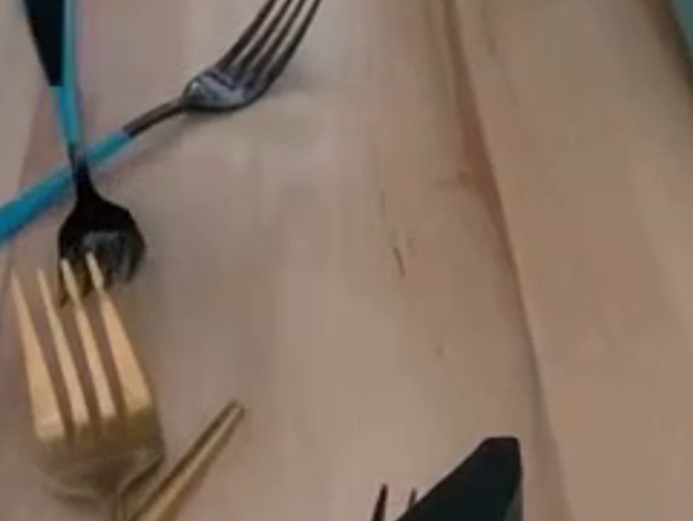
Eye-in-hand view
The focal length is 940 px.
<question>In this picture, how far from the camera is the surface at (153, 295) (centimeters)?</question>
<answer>Maybe 26.5 centimeters.</answer>
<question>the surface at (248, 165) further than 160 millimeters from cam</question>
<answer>Yes.</answer>
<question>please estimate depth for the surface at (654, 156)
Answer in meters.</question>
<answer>Roughly 0.275 meters.</answer>
